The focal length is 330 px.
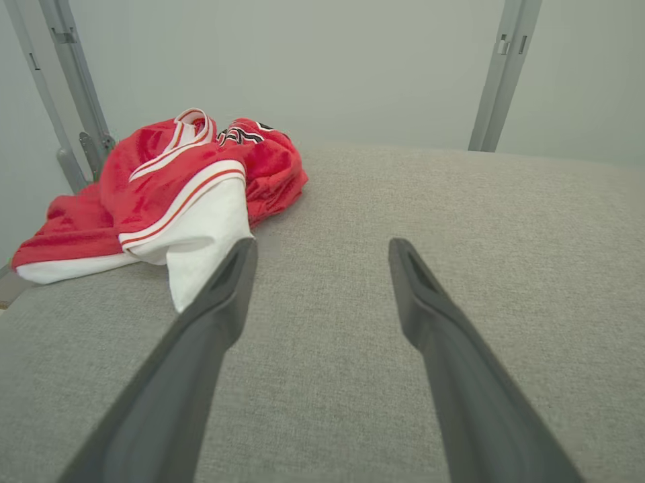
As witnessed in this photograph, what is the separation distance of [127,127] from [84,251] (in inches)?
29.73

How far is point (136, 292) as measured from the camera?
0.841 ft

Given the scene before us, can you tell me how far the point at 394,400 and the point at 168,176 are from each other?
0.781 feet

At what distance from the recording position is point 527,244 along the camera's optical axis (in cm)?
29.3

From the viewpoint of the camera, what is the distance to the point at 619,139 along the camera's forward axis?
74.5cm

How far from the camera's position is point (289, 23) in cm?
68.6

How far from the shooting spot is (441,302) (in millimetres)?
82

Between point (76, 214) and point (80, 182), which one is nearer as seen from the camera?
point (76, 214)

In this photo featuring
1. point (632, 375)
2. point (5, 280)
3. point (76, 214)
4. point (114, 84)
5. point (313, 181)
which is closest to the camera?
point (632, 375)

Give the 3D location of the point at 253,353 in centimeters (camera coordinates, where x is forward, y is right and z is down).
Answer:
(21.8, -4.6, 7.5)

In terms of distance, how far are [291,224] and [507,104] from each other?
684 mm

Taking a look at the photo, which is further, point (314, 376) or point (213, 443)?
point (314, 376)

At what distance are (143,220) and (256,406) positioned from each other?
17.2 cm

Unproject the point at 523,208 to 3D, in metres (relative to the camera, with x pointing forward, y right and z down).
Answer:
(0.340, 0.207, -0.035)

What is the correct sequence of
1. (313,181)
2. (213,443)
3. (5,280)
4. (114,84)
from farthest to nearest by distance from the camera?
(114,84) > (5,280) > (313,181) > (213,443)

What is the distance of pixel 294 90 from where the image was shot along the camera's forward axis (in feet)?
2.519

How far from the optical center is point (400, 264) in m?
0.097

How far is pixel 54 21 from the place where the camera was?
69.1 cm

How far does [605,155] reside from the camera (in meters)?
0.769

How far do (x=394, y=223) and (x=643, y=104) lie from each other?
2.592ft

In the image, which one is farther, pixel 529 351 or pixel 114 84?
pixel 114 84

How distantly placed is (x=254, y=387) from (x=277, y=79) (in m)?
0.733

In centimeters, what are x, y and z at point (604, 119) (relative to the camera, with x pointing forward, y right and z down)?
(72.4, 63.6, -27.7)
